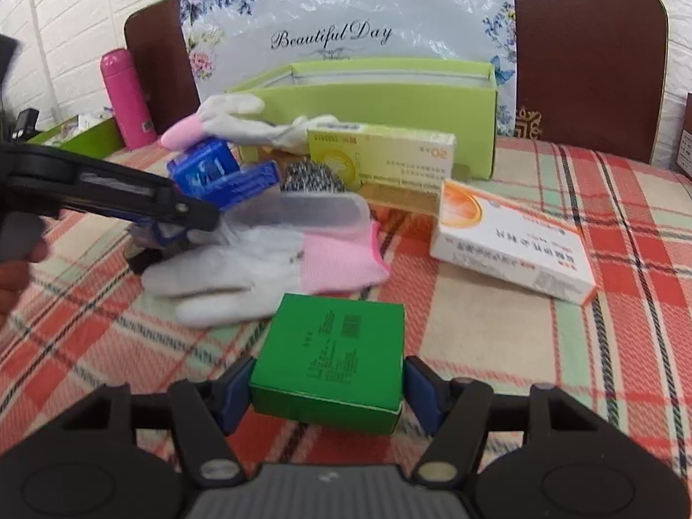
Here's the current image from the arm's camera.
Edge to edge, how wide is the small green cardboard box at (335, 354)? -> 2 in.
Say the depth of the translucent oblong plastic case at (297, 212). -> 11 in.
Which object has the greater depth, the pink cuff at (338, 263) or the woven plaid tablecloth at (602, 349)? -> The pink cuff.
